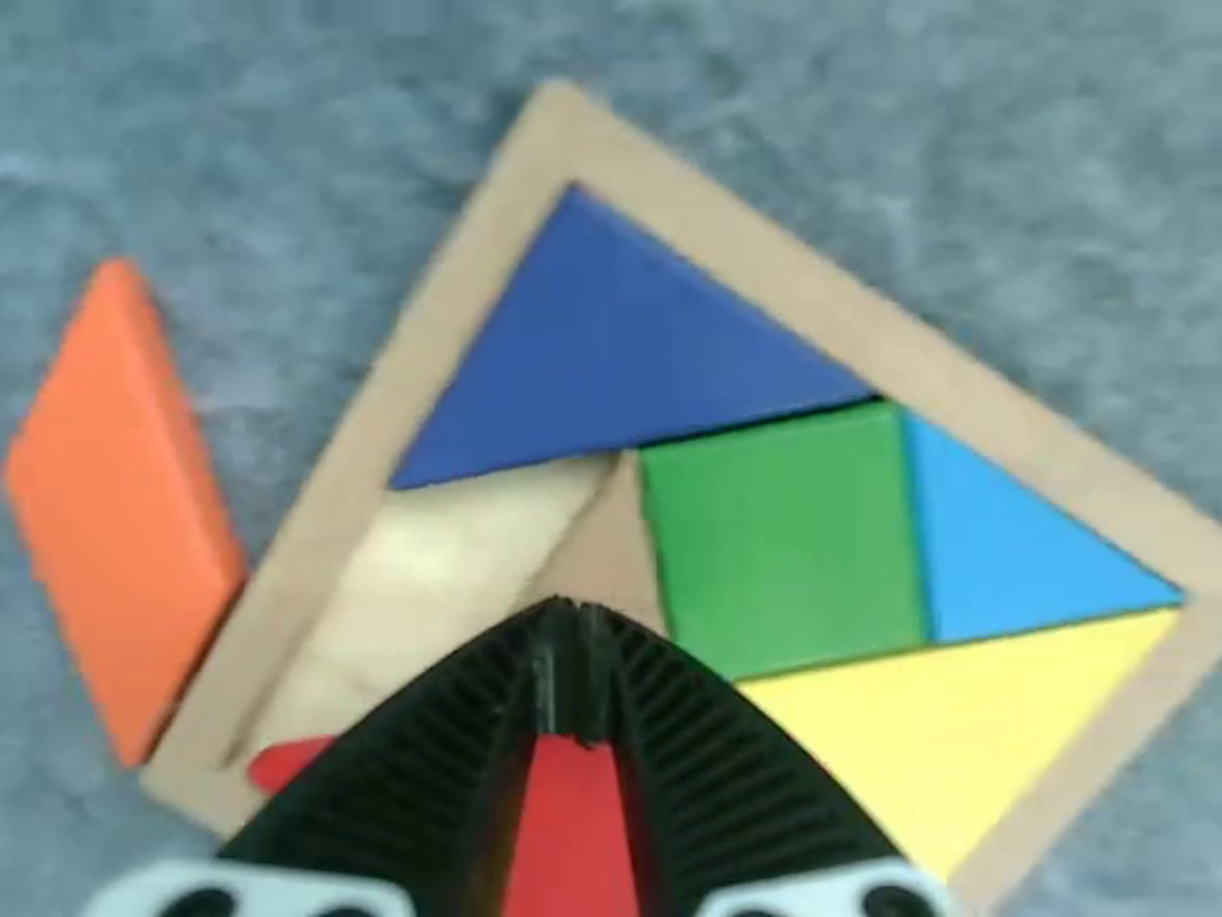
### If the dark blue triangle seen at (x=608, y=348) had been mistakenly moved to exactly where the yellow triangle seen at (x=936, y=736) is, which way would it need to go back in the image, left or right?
Left

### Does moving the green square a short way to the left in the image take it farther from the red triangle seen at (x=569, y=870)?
No

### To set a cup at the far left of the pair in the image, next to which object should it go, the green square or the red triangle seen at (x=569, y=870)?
The red triangle

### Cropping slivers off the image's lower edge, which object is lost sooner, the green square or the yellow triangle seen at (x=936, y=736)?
The yellow triangle

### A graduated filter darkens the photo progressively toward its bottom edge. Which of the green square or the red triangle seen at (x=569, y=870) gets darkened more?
The red triangle

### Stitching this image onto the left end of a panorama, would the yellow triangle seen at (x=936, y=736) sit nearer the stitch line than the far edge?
Yes

